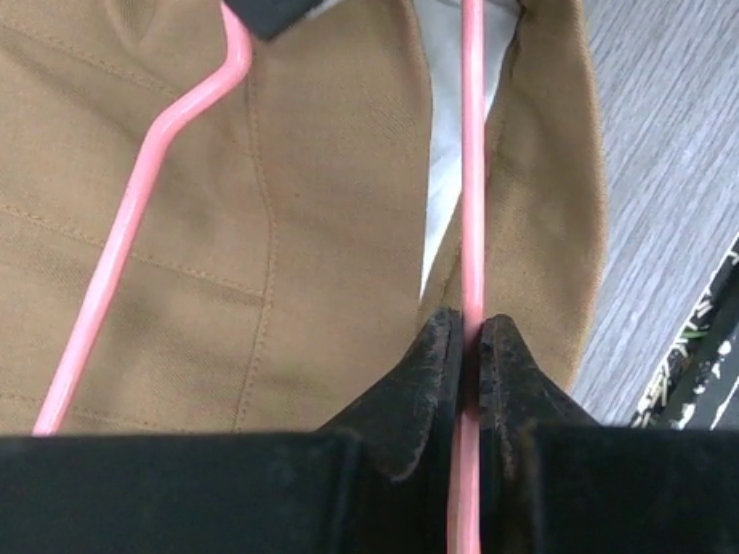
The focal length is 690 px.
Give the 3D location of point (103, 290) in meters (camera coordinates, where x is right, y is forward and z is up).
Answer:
(-0.062, 0.175, -0.003)

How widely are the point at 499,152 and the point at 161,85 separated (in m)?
0.087

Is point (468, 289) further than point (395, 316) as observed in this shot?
No

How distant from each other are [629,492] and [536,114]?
162 millimetres

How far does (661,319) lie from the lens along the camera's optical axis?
182mm

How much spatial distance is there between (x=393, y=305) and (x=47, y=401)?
3.37 inches

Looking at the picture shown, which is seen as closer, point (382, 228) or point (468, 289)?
point (468, 289)

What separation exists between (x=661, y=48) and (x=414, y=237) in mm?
86

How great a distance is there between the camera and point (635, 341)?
183 millimetres

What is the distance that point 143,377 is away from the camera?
18.3 centimetres

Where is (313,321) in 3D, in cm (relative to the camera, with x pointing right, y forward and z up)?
(-1.3, 18.1, -1.1)

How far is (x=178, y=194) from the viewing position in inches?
7.08

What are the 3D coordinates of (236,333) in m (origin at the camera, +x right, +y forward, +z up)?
(-0.032, 0.182, -0.014)

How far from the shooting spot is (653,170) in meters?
0.180

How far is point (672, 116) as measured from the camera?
7.04 inches

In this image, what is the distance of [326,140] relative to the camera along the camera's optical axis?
179 mm

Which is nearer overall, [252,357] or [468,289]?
[468,289]

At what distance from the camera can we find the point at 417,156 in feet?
0.587

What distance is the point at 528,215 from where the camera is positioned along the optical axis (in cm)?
18.7

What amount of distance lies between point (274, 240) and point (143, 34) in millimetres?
60

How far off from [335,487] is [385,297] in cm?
14.0
